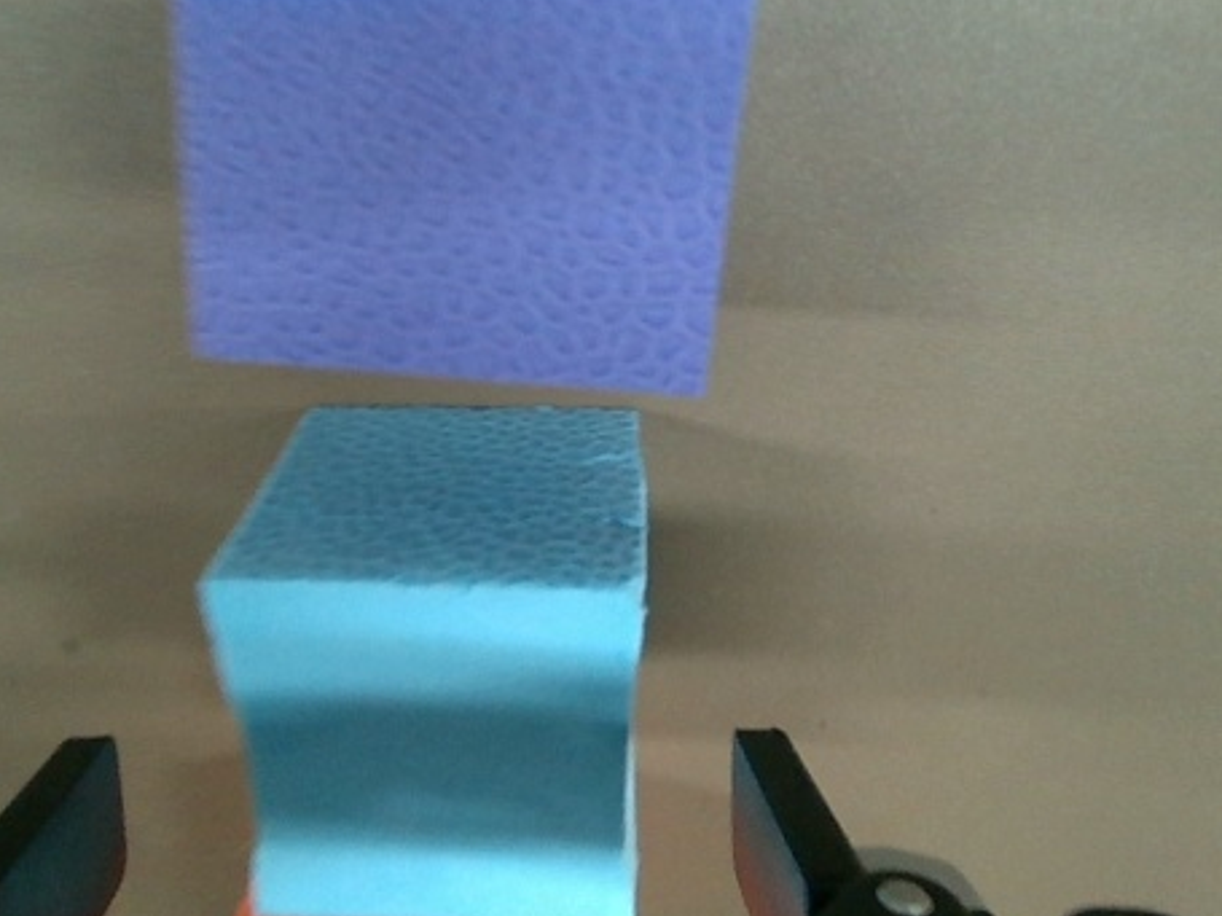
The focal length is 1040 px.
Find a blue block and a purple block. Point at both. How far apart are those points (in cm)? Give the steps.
Blue block: at (423, 597), depth ≈ 14.3 cm
Purple block: at (465, 25), depth ≈ 16.6 cm
Difference in the image plane ≈ 8.7 cm
Depth difference = 16.6 − 14.3 = 2.3 cm
Total distance = √(difference in the image plane² + depth difference²) = √(8.7² + 2.3²) = 9.0 cm
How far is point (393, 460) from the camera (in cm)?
17.5
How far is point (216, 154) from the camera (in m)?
0.177
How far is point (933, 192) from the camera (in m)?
0.168
